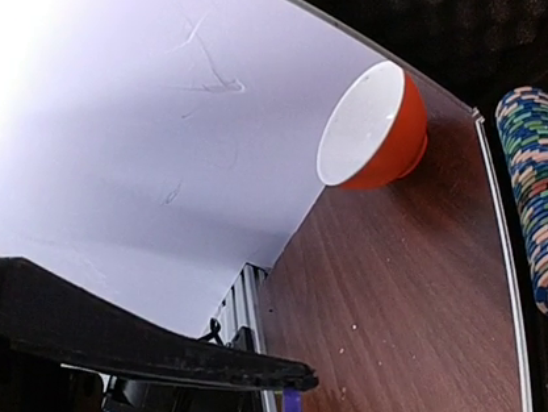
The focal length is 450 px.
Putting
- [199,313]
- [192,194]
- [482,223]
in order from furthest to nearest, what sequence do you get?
[199,313], [192,194], [482,223]

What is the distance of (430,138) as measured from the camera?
35.7 centimetres

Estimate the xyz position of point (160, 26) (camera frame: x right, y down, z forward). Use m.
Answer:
(-0.126, -0.201, 0.463)

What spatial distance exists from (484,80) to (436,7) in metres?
0.06

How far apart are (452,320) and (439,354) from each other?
0.02 meters

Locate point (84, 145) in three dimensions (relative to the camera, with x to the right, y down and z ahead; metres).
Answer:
(-0.235, -0.078, 0.519)

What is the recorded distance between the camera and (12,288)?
9.0 cm

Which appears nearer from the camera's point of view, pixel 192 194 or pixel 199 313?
pixel 192 194

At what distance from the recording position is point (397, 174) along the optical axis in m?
0.35

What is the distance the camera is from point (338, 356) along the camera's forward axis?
0.34m

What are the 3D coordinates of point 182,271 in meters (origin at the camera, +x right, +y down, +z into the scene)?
(-0.132, 0.093, 0.623)

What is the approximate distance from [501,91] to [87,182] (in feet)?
1.60

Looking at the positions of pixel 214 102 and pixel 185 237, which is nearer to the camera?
pixel 214 102

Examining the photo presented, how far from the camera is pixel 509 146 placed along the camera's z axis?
212 millimetres

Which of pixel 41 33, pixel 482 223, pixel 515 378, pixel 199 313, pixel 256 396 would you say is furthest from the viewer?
pixel 199 313

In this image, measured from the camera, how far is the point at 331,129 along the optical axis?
41.0 cm

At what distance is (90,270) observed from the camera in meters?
0.61

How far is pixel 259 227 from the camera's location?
0.60 m

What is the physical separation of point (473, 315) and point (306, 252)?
0.25 meters

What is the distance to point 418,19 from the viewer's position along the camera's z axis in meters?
0.22

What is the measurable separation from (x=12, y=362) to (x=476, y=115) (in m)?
0.27

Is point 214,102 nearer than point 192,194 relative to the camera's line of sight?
Yes

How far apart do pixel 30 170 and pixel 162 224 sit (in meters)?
0.19
